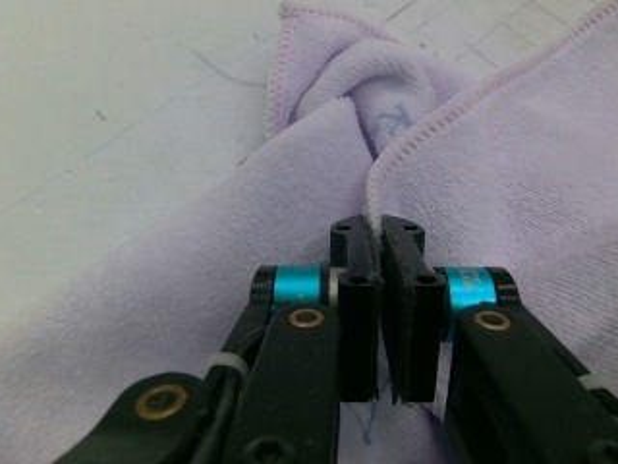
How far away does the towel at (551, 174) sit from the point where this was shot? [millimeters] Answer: 126
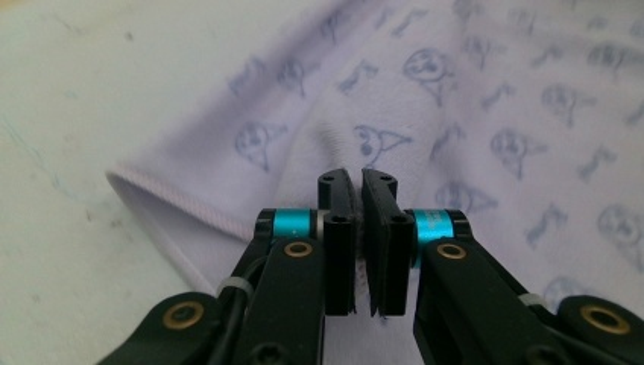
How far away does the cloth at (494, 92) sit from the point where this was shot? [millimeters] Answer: 206
